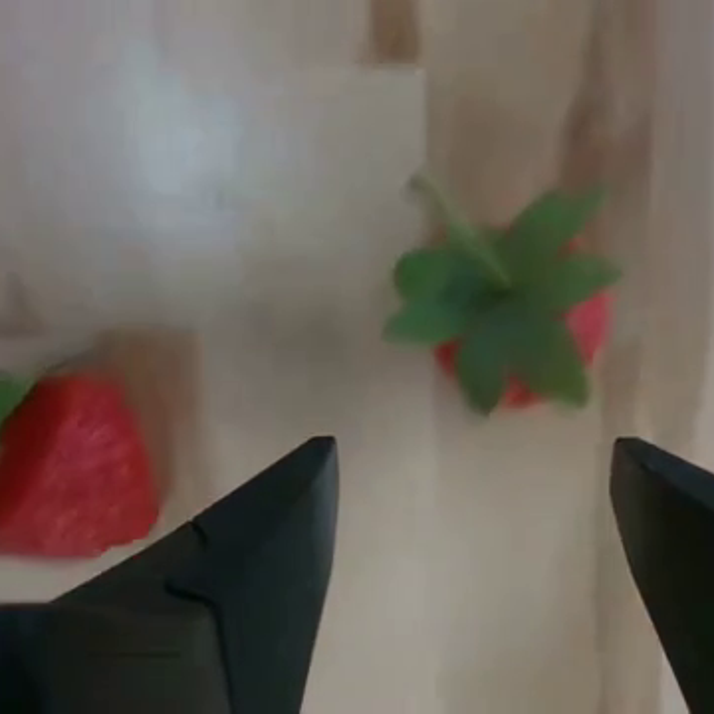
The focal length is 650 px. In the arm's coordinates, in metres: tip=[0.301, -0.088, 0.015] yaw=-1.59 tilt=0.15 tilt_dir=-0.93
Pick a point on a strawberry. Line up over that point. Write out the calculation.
Strawberry: at (508, 328)
Where the gripper would land: (469, 415)
Error right in the image ≈ 0.007 m
Error up in the image ≈ 0.019 m
Image right, in the arm's axes = (cos(yaw), sin(yaw)) = (cos(-1.59), sin(-1.59)) = (-0.019, -1.000)
Image up, in the arm's axes = (-sin(yaw), cos(yaw)) = (1.000, -0.019)
Move = error right · image right + error up · image up = 0.007 · (-0.019, -1.000) + 0.019 · (1.000, -0.019) = (0.019, -0.007) m
New position = tip + move = (0.301, -0.088) + (0.019, -0.007) = (0.320, -0.095) m
Length of the move = √(0.019² + (-0.007)²) = 0.02025 m
Lined up before the move (within 0.02 m)? 0.02025 ≥ 0.02, so no
